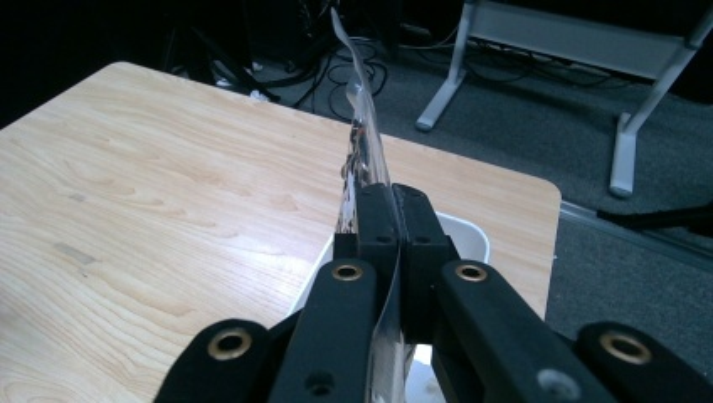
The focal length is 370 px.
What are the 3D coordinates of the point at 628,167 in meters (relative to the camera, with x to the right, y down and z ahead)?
(0.943, -0.119, 1.256)

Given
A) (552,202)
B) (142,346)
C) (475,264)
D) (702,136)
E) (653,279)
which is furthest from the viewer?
(702,136)

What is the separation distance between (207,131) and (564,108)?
4.941ft

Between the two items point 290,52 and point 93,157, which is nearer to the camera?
point 93,157

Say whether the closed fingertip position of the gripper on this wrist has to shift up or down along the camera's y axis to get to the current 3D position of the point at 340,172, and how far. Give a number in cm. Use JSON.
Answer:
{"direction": "up", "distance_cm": 4.6}

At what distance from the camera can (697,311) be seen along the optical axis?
98.1 centimetres

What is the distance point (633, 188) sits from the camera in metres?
1.248

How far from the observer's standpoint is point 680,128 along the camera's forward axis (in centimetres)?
144.9

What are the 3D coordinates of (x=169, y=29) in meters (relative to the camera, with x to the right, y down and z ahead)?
(-0.726, -0.669, 1.411)

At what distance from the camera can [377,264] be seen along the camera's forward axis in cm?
8.2

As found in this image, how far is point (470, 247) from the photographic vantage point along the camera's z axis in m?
0.351

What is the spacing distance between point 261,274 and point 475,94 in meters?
1.458

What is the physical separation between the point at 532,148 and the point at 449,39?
0.727m

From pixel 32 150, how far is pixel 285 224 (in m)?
0.407

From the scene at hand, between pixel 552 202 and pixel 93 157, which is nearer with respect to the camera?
pixel 552 202

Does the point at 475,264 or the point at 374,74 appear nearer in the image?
the point at 475,264

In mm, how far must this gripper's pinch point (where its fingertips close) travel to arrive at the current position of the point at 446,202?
356

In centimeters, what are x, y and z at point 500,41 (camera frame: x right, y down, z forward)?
(57.1, -63.4, 143.6)

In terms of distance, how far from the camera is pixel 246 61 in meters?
1.582

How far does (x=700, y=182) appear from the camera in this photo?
127.1 centimetres

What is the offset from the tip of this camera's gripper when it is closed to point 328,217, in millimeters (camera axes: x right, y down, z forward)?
(-41, 13, 328)

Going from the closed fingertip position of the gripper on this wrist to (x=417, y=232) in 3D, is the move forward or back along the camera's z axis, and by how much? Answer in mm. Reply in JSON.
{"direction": "back", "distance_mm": 28}

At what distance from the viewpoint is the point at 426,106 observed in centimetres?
154.8

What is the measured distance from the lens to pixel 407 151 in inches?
20.04

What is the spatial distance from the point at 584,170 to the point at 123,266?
1.419m

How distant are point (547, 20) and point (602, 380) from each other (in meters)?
1.580

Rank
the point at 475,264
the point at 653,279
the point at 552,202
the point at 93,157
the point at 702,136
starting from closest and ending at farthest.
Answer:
the point at 475,264
the point at 552,202
the point at 93,157
the point at 653,279
the point at 702,136
